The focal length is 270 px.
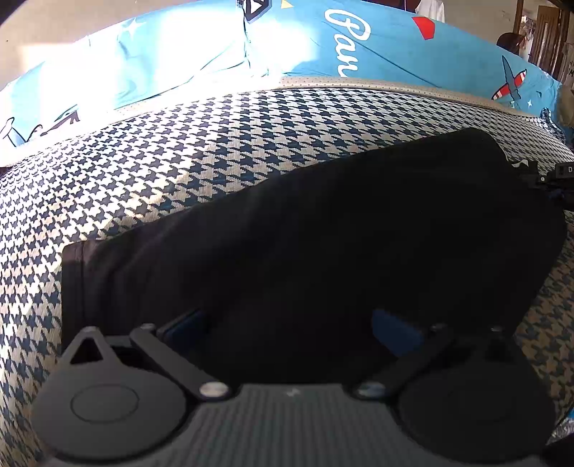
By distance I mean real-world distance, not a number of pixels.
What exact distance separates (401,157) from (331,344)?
0.177m

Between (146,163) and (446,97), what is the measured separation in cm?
52.0

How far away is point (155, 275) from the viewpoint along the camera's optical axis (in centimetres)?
15.8

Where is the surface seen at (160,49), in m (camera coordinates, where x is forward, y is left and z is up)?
(0.298, 0.211, 0.316)

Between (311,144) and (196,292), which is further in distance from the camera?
(311,144)

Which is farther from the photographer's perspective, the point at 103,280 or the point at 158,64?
the point at 158,64

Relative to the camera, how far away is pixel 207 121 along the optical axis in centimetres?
29.3

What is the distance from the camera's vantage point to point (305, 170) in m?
0.206

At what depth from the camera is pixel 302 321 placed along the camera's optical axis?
14.5 centimetres

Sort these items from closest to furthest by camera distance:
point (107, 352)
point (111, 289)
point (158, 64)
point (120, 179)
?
point (107, 352) → point (111, 289) → point (120, 179) → point (158, 64)

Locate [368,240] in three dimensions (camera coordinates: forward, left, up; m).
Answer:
(0.177, -0.052, 0.005)

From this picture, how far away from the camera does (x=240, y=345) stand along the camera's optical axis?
13.6 cm

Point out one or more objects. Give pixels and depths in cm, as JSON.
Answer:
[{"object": "black garment", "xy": [358, 230], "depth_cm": 18.2}, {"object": "blue printed sheet", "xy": [412, 47], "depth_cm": 36.1}, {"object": "houndstooth mat", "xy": [179, 158], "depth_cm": 25.0}]

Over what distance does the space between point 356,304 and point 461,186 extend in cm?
15.4

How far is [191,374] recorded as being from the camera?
0.221ft

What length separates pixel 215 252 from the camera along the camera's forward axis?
170mm

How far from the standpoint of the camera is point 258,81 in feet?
1.185

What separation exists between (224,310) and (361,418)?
0.112 m
